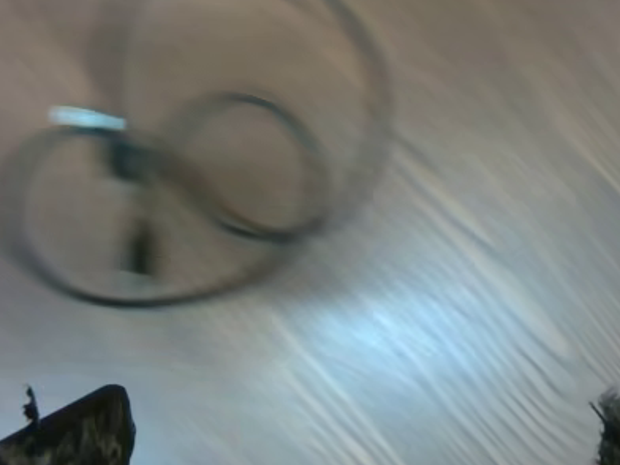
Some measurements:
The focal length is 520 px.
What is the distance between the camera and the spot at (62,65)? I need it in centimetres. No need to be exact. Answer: 29
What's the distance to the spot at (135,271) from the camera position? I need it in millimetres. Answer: 293
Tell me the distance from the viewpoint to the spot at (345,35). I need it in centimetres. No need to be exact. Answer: 30
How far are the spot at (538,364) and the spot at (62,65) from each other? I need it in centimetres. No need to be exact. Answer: 32
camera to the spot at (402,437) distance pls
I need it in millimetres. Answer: 297
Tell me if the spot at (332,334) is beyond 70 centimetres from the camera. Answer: No
